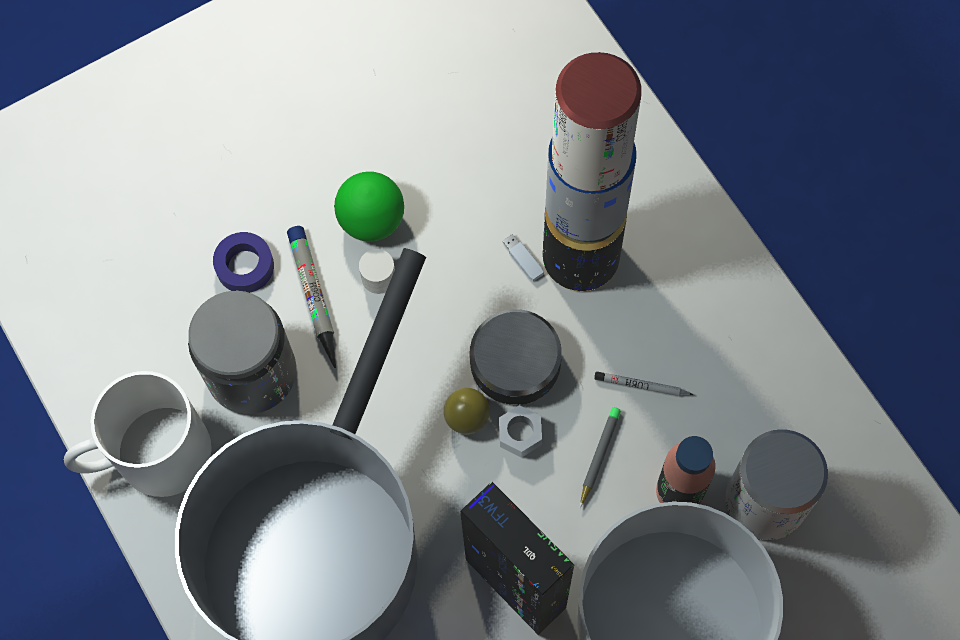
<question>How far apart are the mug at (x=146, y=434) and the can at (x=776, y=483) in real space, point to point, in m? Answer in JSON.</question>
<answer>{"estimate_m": 0.58}</answer>
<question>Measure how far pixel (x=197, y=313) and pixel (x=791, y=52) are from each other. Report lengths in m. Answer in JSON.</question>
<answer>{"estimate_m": 1.48}</answer>
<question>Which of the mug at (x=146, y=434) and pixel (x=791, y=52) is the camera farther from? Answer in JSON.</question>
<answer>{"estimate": "pixel (x=791, y=52)"}</answer>
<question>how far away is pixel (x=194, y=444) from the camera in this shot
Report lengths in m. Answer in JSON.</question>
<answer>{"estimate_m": 1.44}</answer>
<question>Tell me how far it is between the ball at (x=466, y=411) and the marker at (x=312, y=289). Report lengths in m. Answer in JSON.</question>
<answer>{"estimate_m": 0.20}</answer>
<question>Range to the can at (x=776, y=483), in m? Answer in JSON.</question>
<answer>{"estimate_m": 1.38}</answer>
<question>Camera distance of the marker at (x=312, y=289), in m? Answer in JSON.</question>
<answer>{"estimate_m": 1.55}</answer>
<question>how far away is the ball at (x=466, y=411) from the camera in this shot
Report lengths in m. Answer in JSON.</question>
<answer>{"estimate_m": 1.48}</answer>
